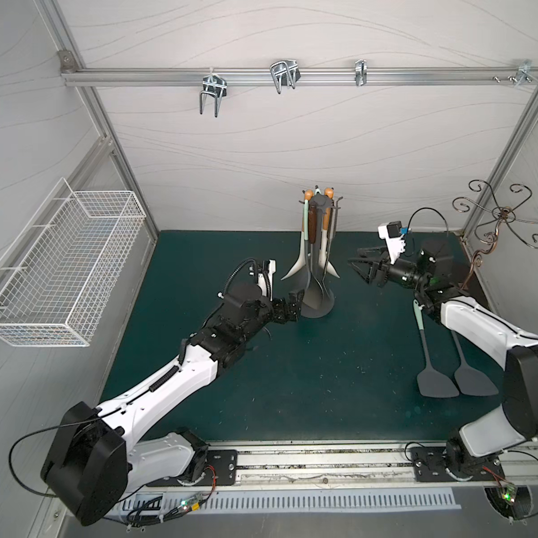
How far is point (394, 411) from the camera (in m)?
0.83
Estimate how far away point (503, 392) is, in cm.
49.5
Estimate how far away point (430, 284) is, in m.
0.69
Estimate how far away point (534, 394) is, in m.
0.45
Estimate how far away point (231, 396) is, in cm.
87.9
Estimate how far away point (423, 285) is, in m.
0.69
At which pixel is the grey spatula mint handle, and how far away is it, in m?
(431, 383), 0.852 m
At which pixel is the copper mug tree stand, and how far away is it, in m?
(493, 224), 0.862 m
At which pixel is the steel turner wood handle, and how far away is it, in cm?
(316, 202), 73.7 cm
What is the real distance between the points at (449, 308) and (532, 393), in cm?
20.3
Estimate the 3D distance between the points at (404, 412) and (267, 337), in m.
0.42
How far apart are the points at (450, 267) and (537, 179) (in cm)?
50.3
